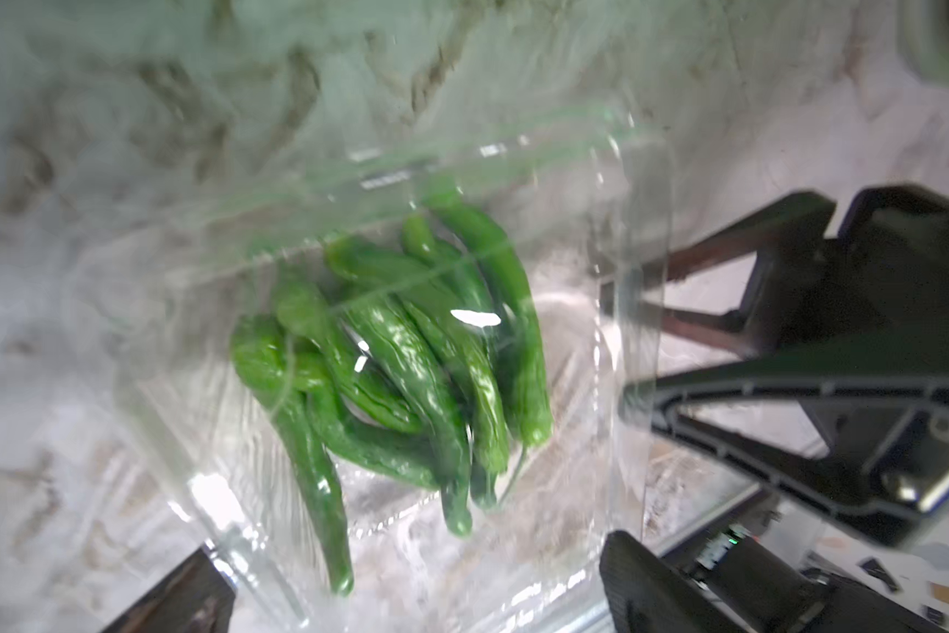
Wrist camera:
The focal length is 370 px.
What side-to-side motion aligns the claw with the container at (x=569, y=227)? Roughly is fine.
=> Right 7 centimetres.
Vertically, in the gripper's view, how far is the container at (x=569, y=227) from the jaws' center line? Roughly is fine.
=> Up 6 centimetres.
How much more must the gripper move forward for its fingers to be level with the container at (x=569, y=227)? Roughly is fine.
=> About 11 centimetres.
